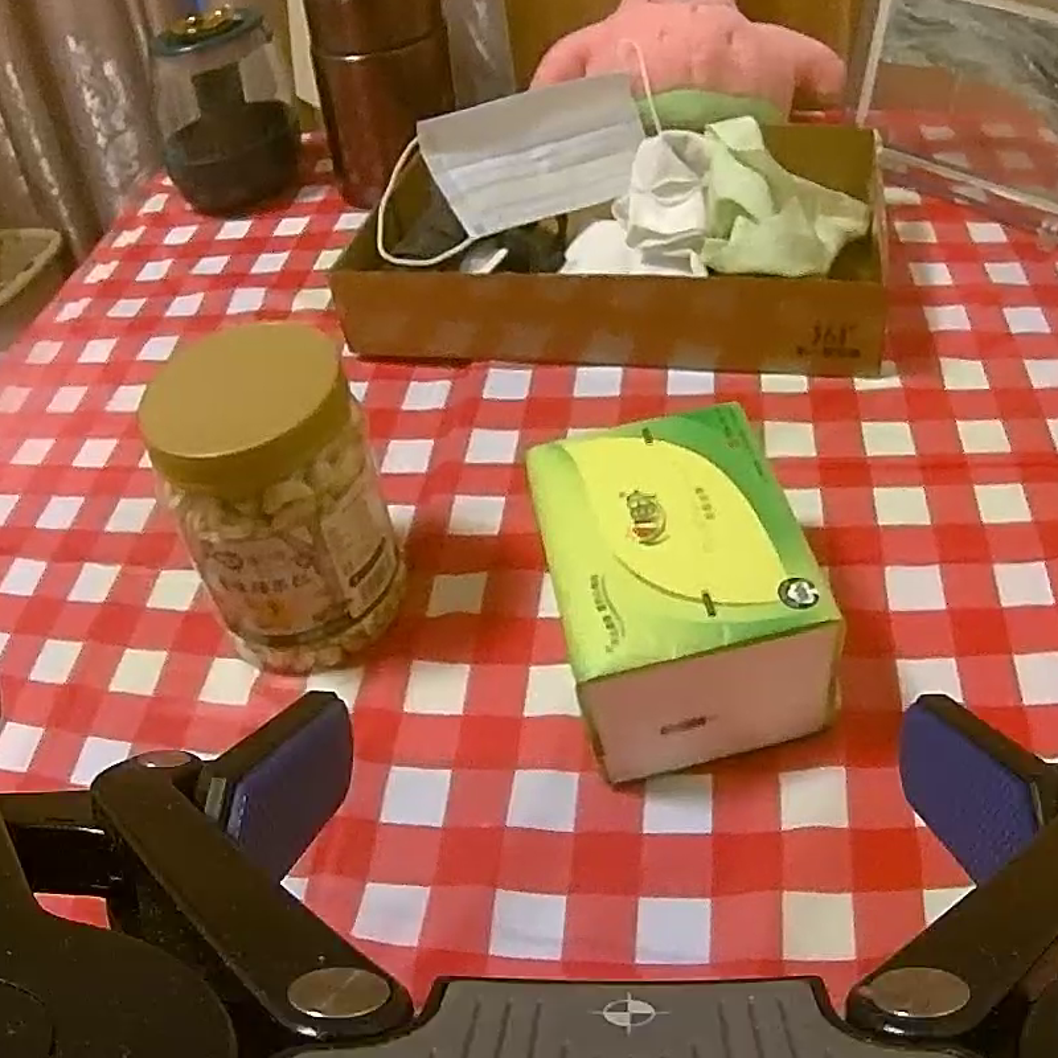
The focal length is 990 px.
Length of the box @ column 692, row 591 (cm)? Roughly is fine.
14
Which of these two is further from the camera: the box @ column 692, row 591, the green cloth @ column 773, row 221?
green cloth
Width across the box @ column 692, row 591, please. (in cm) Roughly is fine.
9
